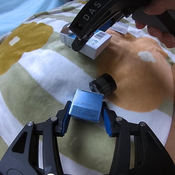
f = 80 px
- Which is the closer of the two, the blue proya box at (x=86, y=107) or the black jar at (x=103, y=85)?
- the blue proya box
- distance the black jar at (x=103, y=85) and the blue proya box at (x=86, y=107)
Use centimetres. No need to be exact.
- roughly 4 centimeters
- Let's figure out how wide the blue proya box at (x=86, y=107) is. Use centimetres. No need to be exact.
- roughly 4 centimeters
